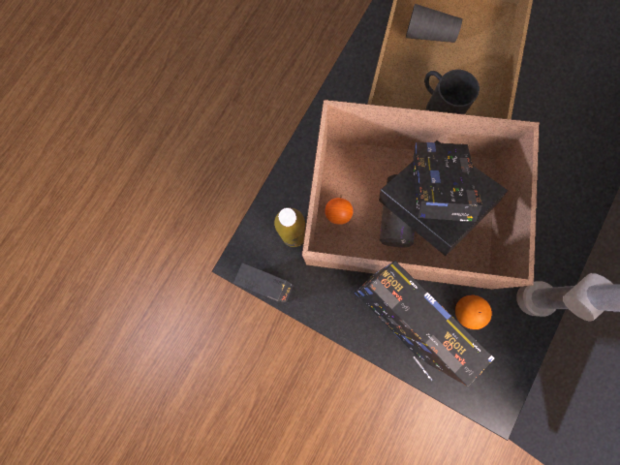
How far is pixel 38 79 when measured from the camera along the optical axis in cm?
171.8

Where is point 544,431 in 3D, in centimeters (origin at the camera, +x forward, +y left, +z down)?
(89.0, -52.9, 44.8)

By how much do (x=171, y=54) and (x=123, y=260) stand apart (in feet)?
2.971

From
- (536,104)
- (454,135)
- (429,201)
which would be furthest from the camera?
(536,104)

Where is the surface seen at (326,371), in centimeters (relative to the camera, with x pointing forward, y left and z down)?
(145.6, -6.2, 51.2)

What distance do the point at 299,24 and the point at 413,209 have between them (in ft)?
4.359

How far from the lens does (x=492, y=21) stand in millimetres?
956

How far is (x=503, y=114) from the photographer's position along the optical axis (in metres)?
0.865

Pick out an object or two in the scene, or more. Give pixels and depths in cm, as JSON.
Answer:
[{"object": "bottle", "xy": [291, 227], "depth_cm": 72.7}, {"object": "box", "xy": [423, 324], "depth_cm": 56.2}, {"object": "cup", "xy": [433, 25], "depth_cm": 89.2}, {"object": "mug", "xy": [452, 91], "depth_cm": 90.1}]

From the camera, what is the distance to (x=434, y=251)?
2.822 feet

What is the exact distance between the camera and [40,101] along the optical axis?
169.9 cm

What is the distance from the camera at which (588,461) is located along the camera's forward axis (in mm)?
737

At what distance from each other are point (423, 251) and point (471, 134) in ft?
0.850

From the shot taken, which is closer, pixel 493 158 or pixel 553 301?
pixel 553 301

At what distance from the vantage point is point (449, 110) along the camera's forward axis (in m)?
0.835

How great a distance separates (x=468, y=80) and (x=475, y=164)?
0.180 metres

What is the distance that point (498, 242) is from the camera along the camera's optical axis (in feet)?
2.695

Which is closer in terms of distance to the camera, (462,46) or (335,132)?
(335,132)
